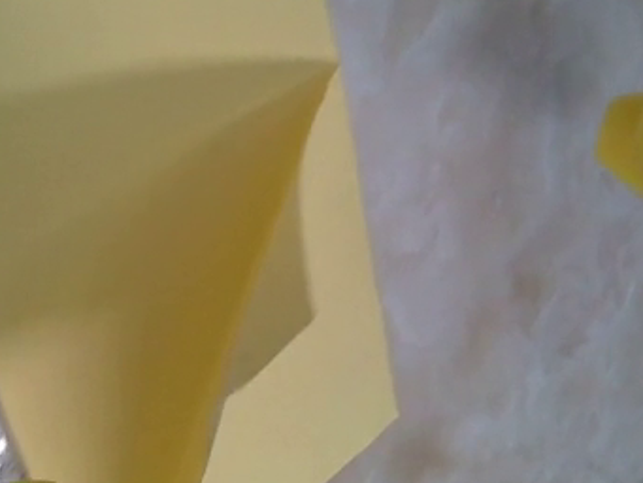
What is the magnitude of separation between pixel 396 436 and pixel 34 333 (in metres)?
0.111

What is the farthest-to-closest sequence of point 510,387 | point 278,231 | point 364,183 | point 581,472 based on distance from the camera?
point 581,472, point 510,387, point 364,183, point 278,231

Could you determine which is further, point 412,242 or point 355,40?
point 412,242

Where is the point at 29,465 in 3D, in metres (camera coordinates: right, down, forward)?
(-0.049, 0.037, 0.118)

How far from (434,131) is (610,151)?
0.048m

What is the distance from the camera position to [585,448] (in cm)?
29.5

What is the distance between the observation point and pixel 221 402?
0.150 m

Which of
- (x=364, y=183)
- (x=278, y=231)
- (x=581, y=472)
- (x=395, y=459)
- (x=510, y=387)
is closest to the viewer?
(x=278, y=231)

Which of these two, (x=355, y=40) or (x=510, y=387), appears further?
(x=510, y=387)

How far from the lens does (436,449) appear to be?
0.701 ft

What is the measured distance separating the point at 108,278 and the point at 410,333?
95 mm

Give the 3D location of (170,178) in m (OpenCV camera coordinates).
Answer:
(-0.028, -0.012, 0.134)

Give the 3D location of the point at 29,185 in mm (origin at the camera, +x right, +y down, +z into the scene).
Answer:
(-46, -9, 113)

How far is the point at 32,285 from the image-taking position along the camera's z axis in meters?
0.116

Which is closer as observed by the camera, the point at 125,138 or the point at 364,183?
the point at 125,138

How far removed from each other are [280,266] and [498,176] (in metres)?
0.091

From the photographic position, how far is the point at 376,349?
187 mm

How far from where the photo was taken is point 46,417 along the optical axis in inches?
4.72

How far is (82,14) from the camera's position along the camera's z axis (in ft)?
0.385

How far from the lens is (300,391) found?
6.58 inches

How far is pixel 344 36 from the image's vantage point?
0.166m

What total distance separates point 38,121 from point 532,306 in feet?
0.588

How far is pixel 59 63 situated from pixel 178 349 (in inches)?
2.24
